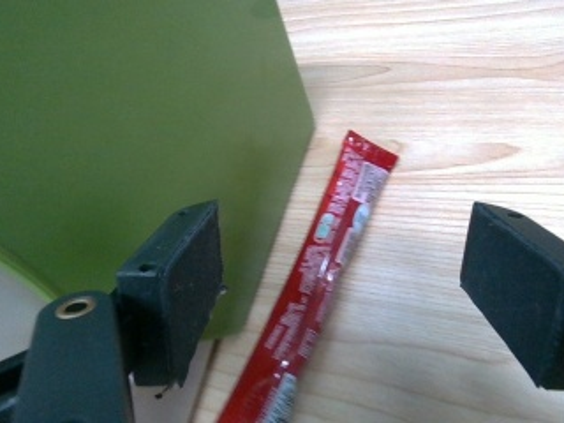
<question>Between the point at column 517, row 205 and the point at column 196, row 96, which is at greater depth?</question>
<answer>The point at column 517, row 205.</answer>
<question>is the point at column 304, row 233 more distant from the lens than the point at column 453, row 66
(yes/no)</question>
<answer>No.</answer>
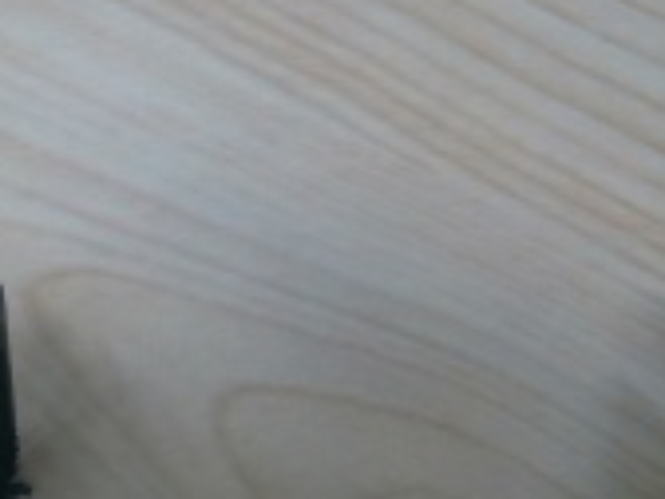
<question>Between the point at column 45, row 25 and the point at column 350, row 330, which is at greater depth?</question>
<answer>The point at column 45, row 25.</answer>
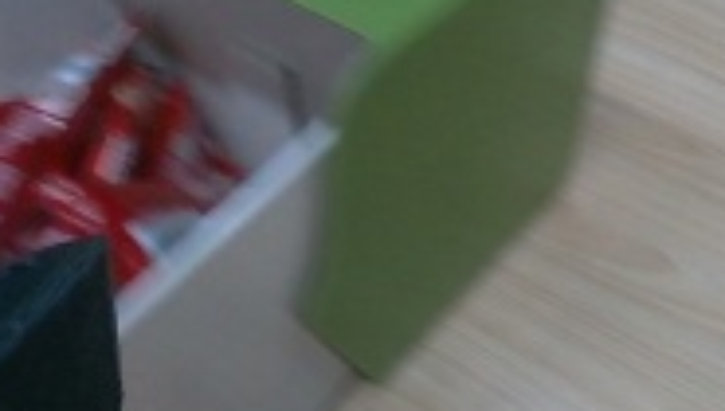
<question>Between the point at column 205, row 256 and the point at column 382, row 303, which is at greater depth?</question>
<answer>The point at column 382, row 303.</answer>
